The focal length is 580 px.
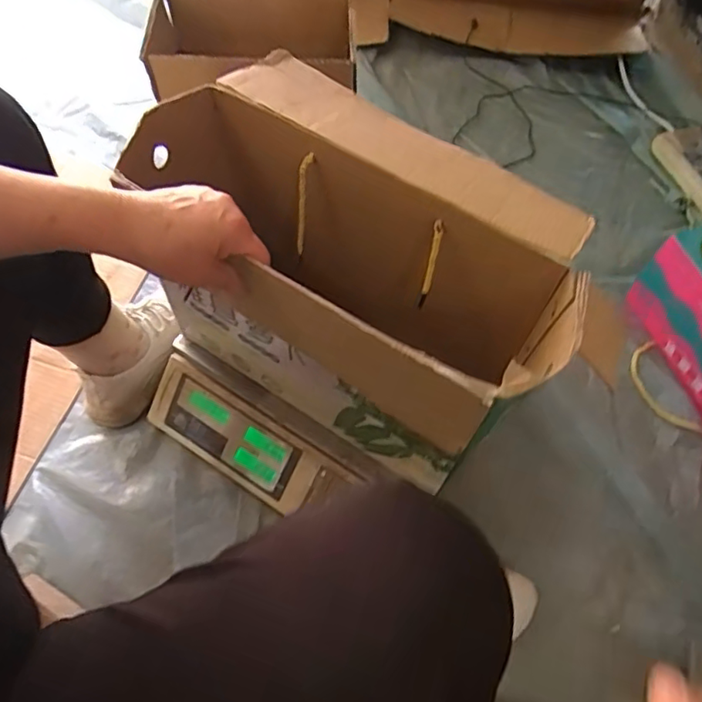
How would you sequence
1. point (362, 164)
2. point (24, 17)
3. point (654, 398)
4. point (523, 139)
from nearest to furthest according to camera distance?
point (362, 164) < point (654, 398) < point (523, 139) < point (24, 17)

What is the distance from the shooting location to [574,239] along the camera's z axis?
441 mm

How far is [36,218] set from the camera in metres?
0.361

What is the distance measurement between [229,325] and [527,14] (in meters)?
1.095

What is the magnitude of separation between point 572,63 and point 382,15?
37.8 centimetres

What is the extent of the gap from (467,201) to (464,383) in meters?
0.164

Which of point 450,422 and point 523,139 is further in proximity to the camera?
point 523,139

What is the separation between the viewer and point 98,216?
1.247 feet

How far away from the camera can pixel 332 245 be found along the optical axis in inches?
23.36

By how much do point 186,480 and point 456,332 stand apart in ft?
1.265

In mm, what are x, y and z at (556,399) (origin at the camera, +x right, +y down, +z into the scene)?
(281, 67, 793)

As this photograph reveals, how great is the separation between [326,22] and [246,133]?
0.389m

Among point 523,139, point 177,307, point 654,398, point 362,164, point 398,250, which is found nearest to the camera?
point 362,164

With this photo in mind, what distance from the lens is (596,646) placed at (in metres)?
0.647

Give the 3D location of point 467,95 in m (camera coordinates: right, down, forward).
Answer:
(0.220, -0.484, 1.099)

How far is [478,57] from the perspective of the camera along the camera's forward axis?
44.73 inches

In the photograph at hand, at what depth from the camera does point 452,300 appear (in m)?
0.593

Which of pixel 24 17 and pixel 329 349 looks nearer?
pixel 329 349

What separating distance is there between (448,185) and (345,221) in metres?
0.117

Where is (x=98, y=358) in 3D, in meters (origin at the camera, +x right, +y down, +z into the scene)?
(-0.286, 0.008, 0.657)

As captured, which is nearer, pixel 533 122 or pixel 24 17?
pixel 533 122

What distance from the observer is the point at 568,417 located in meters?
0.784

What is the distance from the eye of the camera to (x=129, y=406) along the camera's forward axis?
0.742 m
